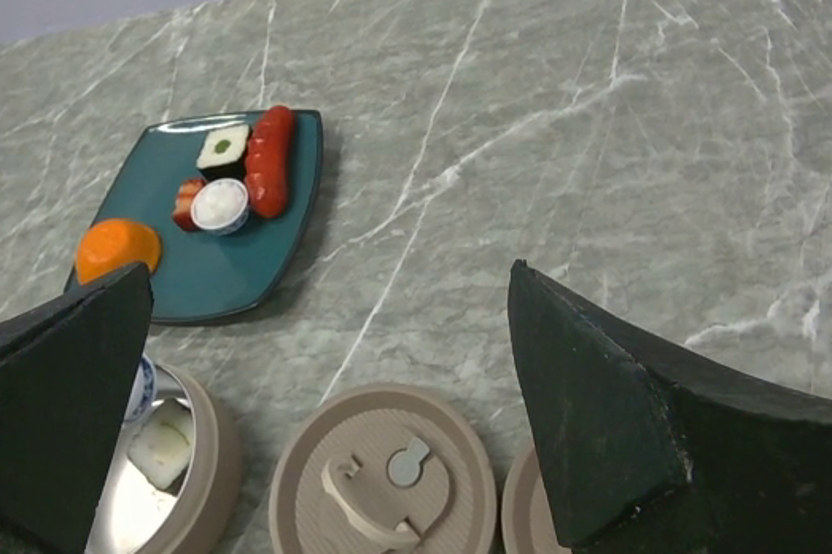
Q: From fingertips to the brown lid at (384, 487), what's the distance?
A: My estimate: 20.1 cm.
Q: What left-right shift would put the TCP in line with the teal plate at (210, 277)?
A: It's 9.0 cm to the left.
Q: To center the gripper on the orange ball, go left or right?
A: Left!
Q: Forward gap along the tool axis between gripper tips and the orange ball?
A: The orange ball is 17.7 cm ahead.
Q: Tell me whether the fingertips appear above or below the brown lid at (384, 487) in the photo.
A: The fingertips appear above the brown lid at (384, 487) in the photo.
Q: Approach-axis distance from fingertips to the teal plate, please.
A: Estimated 15.3 cm.
